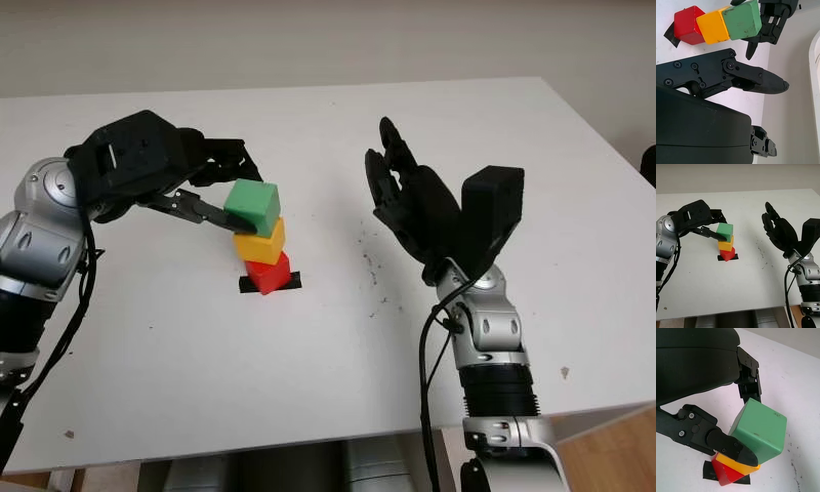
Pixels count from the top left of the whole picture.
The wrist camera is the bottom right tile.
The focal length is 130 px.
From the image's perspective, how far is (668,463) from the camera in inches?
7.95

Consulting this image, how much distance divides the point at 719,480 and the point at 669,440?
107 mm

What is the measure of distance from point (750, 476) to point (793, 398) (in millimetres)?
255

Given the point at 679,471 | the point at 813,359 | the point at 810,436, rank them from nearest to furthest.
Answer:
the point at 679,471, the point at 810,436, the point at 813,359

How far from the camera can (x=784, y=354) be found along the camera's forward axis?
0.517 metres

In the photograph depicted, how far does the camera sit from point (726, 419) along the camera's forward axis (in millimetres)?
282

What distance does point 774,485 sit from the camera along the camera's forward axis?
0.812ft

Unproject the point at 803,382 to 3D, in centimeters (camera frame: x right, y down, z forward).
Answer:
(21.7, -9.0, 45.8)

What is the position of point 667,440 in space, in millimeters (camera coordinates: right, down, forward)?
(-120, 51, 218)

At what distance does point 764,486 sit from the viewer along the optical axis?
0.240m

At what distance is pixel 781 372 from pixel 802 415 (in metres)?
0.159

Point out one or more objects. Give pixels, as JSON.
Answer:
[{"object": "green block", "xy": [760, 431]}]

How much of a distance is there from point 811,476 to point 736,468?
198 millimetres

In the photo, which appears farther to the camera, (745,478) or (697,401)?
(697,401)

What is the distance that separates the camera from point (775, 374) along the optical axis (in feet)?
1.405

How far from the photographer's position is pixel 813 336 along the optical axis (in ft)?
1.704

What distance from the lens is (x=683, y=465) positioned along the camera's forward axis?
20.8 cm

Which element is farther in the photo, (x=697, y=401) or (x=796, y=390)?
(x=796, y=390)
